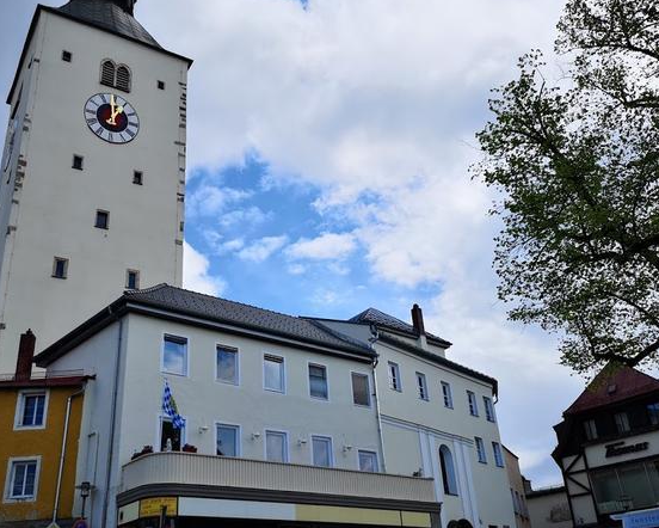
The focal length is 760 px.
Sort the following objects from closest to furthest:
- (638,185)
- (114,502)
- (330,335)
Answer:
(638,185), (114,502), (330,335)

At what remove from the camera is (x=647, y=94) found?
20.2 metres

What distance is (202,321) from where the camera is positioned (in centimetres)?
2962

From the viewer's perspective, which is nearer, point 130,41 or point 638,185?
point 638,185

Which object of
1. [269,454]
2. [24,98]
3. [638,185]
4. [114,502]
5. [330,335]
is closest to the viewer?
[638,185]

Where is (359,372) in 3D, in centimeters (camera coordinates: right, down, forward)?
(139, 500, 3529)

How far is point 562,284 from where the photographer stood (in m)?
20.7

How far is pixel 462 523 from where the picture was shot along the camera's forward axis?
37.5m

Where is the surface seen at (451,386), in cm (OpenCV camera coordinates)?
(682, 684, 4289)

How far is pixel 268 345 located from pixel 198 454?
788cm

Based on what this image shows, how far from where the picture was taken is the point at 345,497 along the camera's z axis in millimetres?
28437

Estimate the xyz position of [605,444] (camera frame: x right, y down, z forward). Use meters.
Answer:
(16.10, 10.56, 45.25)

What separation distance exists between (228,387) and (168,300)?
4240 millimetres

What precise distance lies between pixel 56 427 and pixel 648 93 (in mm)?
22048

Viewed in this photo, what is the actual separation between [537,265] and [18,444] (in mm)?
18640

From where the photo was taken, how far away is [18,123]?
147ft

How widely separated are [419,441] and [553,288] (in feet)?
61.5

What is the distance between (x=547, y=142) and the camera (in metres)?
20.8

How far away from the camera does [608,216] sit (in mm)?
18816

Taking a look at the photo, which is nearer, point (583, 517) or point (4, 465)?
point (4, 465)

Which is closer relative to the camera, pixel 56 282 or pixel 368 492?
pixel 368 492

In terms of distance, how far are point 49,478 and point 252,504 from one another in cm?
730

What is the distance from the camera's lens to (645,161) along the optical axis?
1876 cm
